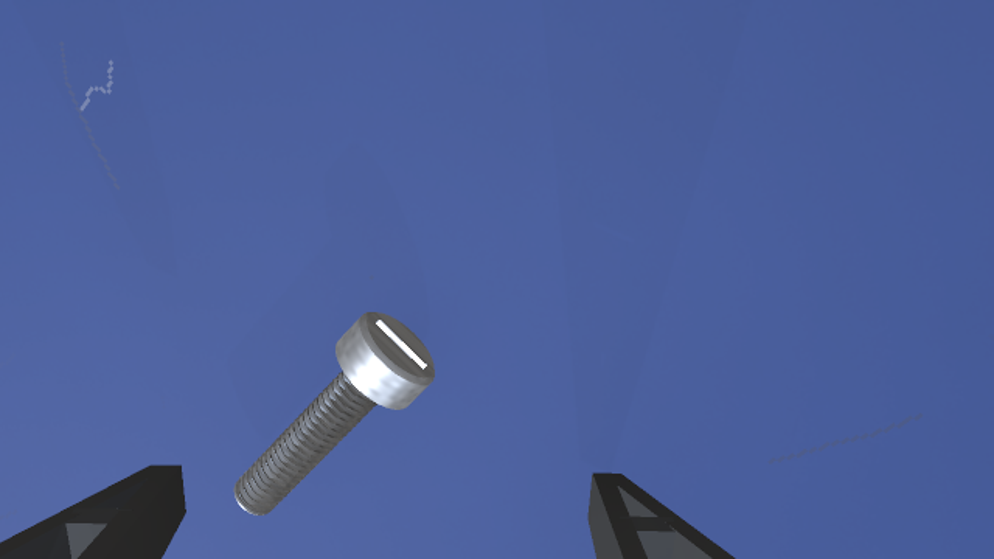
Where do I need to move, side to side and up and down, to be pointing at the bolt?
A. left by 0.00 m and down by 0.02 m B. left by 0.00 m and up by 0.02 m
B
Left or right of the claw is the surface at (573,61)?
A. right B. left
A
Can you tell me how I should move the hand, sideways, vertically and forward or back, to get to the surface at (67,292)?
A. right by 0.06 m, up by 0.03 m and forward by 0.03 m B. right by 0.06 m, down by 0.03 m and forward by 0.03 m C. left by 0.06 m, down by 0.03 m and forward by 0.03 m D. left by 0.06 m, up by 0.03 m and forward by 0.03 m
D
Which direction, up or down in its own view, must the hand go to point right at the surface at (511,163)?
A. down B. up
B
